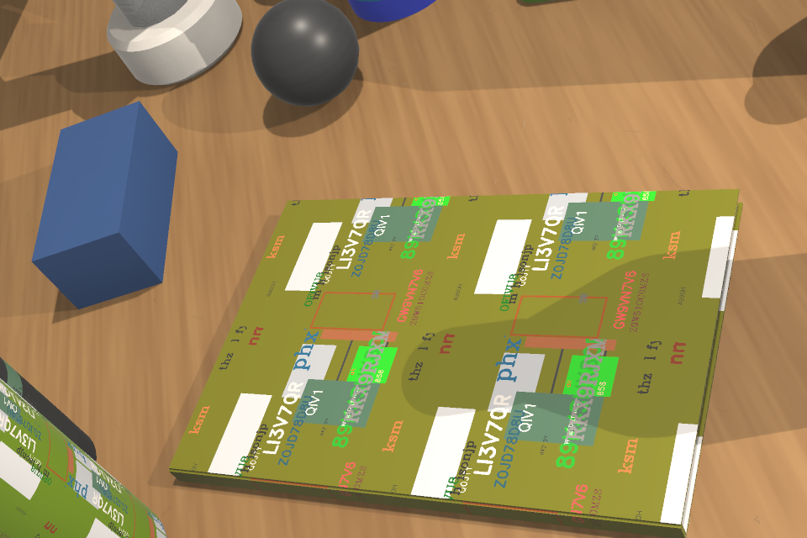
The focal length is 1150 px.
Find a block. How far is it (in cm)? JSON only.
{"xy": [108, 207], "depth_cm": 56.7}
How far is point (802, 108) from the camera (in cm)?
49.2
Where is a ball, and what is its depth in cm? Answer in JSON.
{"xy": [304, 51], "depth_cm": 57.9}
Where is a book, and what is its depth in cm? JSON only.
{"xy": [477, 356], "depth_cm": 46.3}
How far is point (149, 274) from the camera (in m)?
0.575
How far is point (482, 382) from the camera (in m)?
0.454
